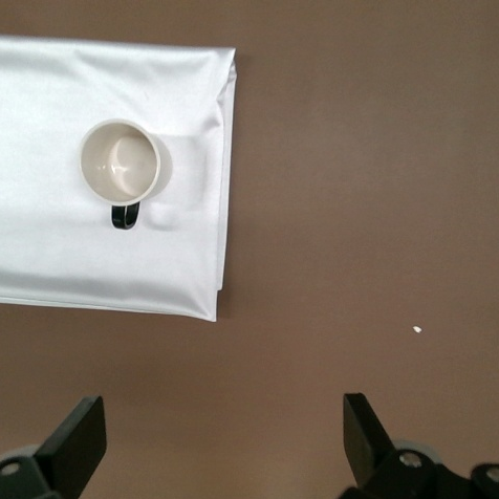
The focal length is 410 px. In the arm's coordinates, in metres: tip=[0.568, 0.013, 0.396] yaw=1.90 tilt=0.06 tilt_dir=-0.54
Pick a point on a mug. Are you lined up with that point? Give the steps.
Mug: at (120, 156)
Spot straight below the gripper: (254, 252)
Error right in the image: about -0.173 m
Error up in the image: about 0.130 m
Image right, in the arm's axes = (cos(yaw), sin(yaw)) = (cos(1.90), sin(1.90)) = (-0.323, 0.946)
Image up, in the arm's axes = (-sin(yaw), cos(yaw)) = (-0.946, -0.323)
Move = error right * image right + error up * image up = -0.173 * (-0.323, 0.946) + 0.130 * (-0.946, -0.323) = (-0.067, -0.206) m
New position = tip + move = (0.568, 0.013) + (-0.067, -0.206) = (0.501, -0.193) m
Length of the move = sqrt((-0.067)^2 + (-0.206)^2) = 0.217 m
Lined up (within 0.02 m)? 0.217 >= 0.02, so no
